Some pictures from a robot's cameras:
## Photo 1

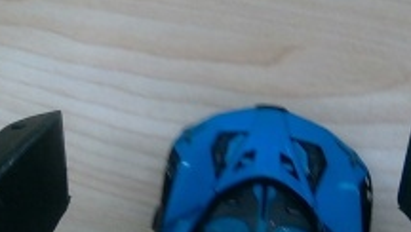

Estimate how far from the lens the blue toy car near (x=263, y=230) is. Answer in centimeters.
approximately 12.3 centimeters

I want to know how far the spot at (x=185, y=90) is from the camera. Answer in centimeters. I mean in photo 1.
approximately 17.6 centimeters

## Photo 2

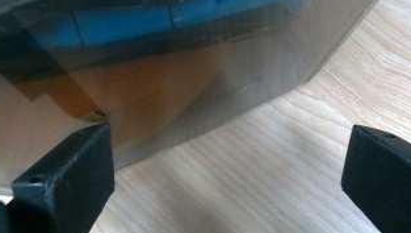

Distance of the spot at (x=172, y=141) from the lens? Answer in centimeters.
approximately 15.3 centimeters

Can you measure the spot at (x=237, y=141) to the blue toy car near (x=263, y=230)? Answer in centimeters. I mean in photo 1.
approximately 3.2 centimeters

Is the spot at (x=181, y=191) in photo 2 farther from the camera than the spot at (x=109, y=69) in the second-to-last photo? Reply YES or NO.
NO

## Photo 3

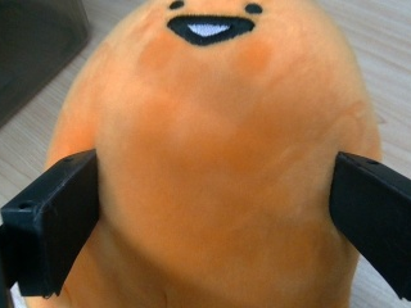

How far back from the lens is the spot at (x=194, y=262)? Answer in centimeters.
approximately 8.9 centimeters

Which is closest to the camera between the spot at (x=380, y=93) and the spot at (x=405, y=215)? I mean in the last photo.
the spot at (x=405, y=215)

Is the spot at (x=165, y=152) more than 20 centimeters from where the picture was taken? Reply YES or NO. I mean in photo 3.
NO

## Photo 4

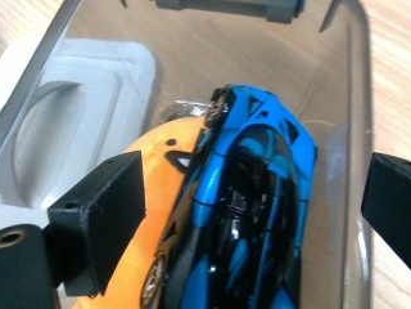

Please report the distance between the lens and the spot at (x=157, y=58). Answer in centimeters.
approximately 30.1 centimeters

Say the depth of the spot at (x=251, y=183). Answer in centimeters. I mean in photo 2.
approximately 14.9 centimeters

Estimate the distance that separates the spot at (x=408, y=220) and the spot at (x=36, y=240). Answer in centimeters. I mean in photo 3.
approximately 8.7 centimeters

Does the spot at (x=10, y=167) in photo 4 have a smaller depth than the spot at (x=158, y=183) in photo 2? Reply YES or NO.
NO

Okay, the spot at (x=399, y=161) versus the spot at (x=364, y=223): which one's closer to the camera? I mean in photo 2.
the spot at (x=399, y=161)

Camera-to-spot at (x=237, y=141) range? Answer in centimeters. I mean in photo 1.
approximately 14.2 centimeters

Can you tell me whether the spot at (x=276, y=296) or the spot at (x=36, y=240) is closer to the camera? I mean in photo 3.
the spot at (x=36, y=240)

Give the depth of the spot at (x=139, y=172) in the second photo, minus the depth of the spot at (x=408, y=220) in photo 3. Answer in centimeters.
8.3 centimeters

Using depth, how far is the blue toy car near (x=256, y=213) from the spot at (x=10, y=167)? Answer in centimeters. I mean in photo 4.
approximately 24.6 centimeters

